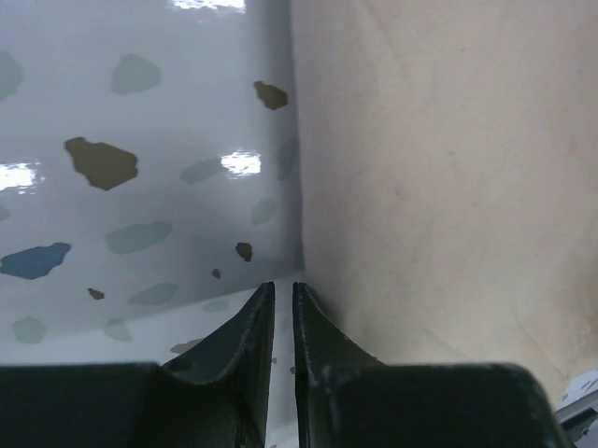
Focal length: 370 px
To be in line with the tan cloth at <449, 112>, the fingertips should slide 6.6 centimeters right.
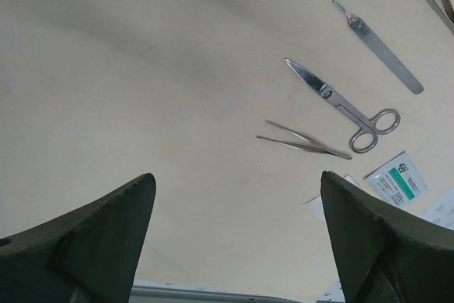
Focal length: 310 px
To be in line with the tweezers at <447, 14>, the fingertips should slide 15.3 centimeters right.
